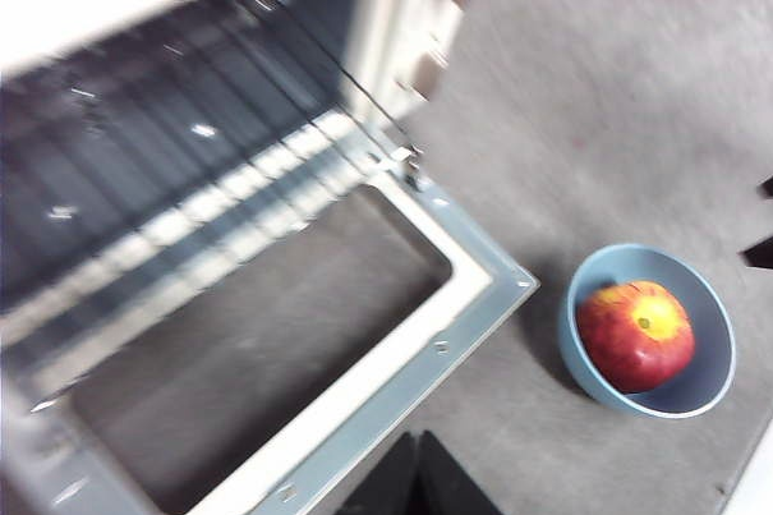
Is the apple near (x=636, y=336) closer to the image's right edge than to its left edge?
=> yes
If the gripper needs to retreat from the apple near (x=636, y=336), does it go right or left from the camera's viewpoint?
=> left
